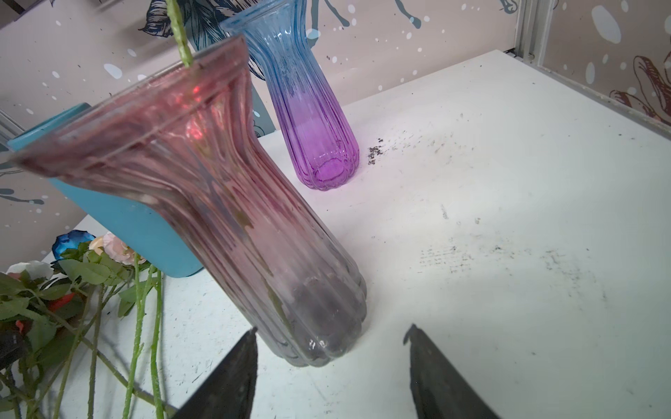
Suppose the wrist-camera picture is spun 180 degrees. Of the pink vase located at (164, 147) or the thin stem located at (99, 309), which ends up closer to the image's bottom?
The pink vase
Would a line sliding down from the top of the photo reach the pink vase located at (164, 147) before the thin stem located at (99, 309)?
Yes
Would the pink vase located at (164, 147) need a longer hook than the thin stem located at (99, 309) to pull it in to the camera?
No
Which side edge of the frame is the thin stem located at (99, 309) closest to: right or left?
Left
